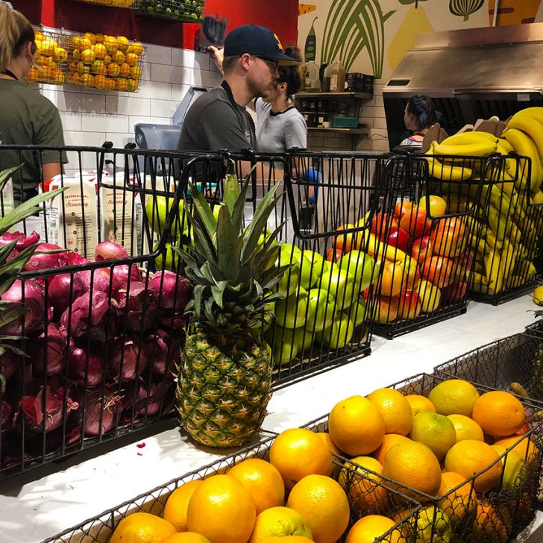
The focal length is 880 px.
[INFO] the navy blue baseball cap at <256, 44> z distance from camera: 3.01 m
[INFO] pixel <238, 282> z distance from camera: 1.69 m
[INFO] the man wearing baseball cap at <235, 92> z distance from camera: 3.12 m
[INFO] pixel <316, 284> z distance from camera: 1.98 m
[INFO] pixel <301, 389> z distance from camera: 1.96 m
